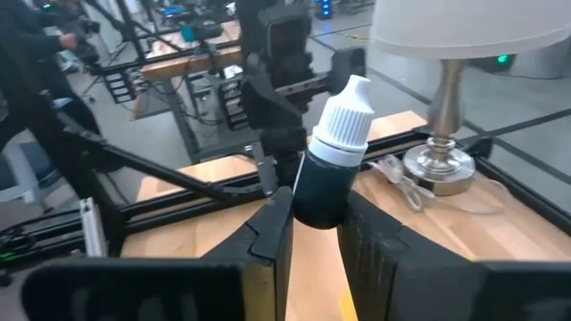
Query: In this image, which is closer: the surface at (427,75) or the dark food coloring bottle located at (332,167)?
A. the dark food coloring bottle located at (332,167)
B. the surface at (427,75)
Result: A.
Query: Need depth of the surface at (159,45) from the camera.
A. 202 cm
B. 414 cm
C. 850 cm
Result: A.
Query: How far does the surface at (259,234) lie from the point of view of this shot?
A. 4 cm
B. 2 cm
C. 1 cm
D. 7 cm
Result: D.
Query: Looking at this photo, what's the depth of the surface at (97,171)?
A. 28 cm
B. 16 cm
C. 9 cm
D. 50 cm
Result: D.
